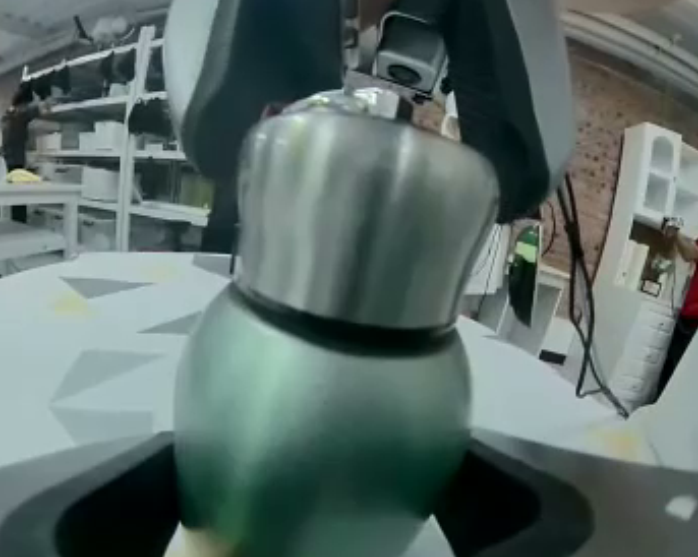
(1) Tell me the distance between the camera and the green travel cup at (316, 460). Answer in centimetres. Tell me briefly.
Solution: Approximately 4.1 cm.
